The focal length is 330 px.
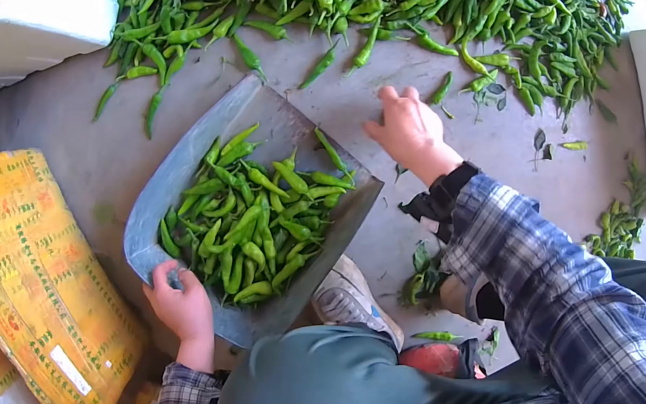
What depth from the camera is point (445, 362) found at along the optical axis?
0.53m

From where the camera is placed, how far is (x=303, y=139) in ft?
1.63

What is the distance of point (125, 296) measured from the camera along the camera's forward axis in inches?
20.86

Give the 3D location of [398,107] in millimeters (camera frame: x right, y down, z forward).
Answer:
(89, -118, 388)

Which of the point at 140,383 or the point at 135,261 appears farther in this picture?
the point at 140,383

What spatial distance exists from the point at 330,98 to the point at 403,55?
136 millimetres

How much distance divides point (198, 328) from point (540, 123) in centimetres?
65.5

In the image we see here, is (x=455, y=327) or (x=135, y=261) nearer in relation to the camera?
(x=135, y=261)

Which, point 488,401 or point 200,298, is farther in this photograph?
point 200,298

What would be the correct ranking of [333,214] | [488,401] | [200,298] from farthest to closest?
[333,214]
[200,298]
[488,401]

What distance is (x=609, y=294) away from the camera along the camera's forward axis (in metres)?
0.18

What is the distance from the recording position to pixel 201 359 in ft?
1.16

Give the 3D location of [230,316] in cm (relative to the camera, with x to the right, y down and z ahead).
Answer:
(-14.9, 17.4, 48.1)

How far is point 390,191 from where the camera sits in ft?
1.72

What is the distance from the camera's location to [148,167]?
49.8 centimetres

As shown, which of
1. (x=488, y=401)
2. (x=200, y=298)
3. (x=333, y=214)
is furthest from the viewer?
(x=333, y=214)

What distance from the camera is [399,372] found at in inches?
8.82

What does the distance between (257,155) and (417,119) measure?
0.24m

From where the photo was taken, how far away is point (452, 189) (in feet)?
1.05

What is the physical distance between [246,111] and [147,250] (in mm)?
261

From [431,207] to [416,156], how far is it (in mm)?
62

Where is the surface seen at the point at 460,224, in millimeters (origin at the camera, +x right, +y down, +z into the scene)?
(138, 21, 310)

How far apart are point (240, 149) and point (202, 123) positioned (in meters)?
0.08
